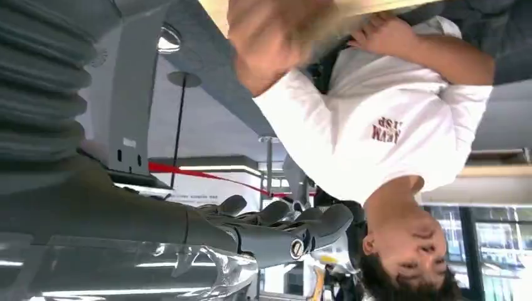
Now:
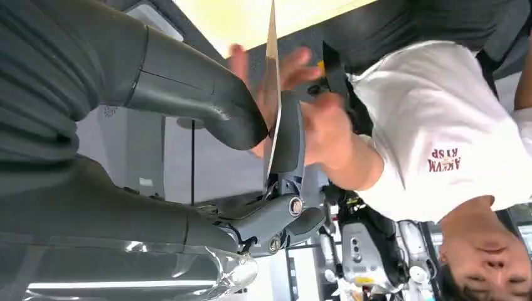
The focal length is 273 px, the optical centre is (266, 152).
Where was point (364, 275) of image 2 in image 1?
[329, 255]
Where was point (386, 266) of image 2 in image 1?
[350, 249]
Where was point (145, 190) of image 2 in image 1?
[128, 153]
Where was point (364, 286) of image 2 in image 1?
[328, 265]
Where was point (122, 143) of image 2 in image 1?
[108, 99]
